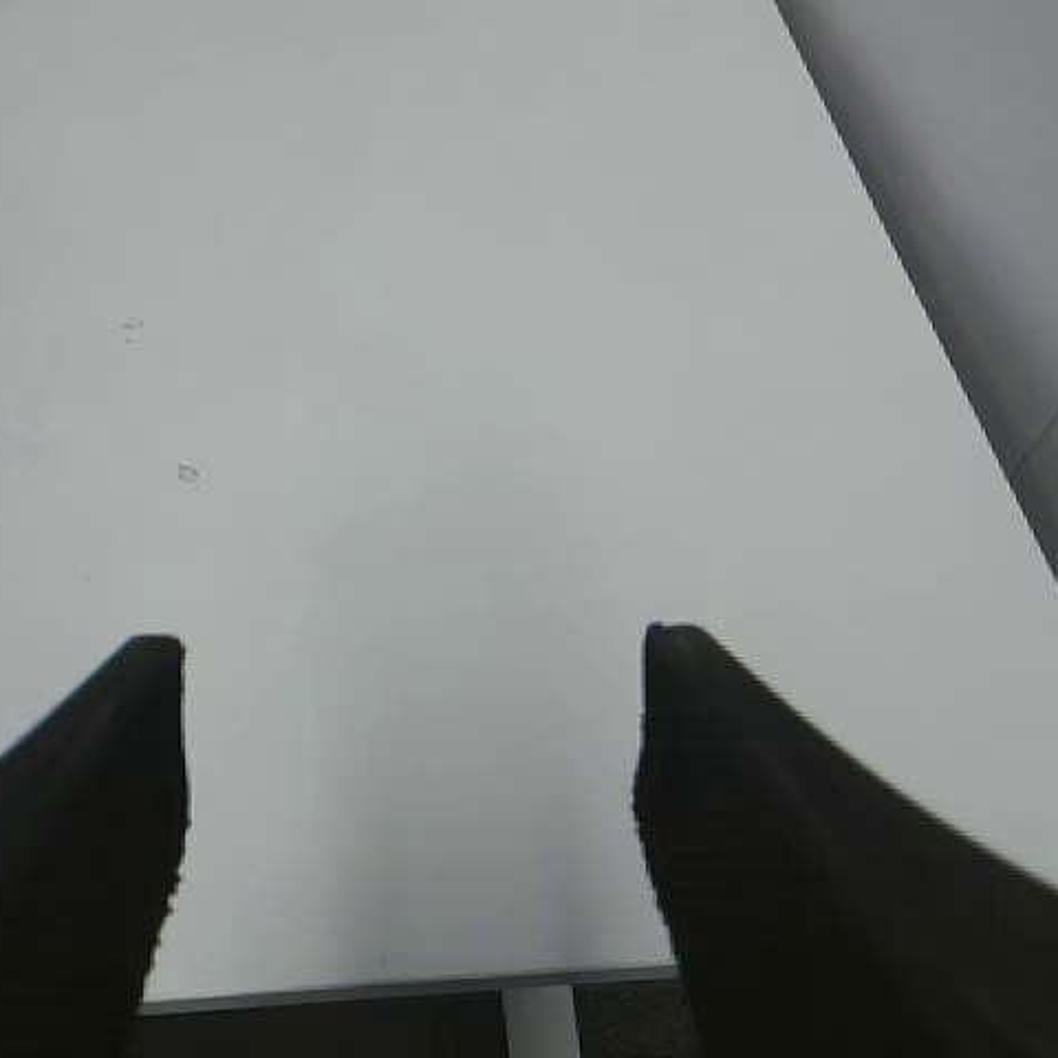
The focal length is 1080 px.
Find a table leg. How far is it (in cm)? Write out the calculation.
Position in the image: (541, 1023)
Endpoints: (505, 1021), (574, 1021)
Apparent size = 574 - 505 = 69 px
Physical size ≈ 2.2 cm
Depth = focal length · physical size / apparent size = 1080 · 2.2 / 69 = 34.4 cm
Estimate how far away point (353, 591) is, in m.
0.379
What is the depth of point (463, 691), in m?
0.358
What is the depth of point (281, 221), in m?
0.495
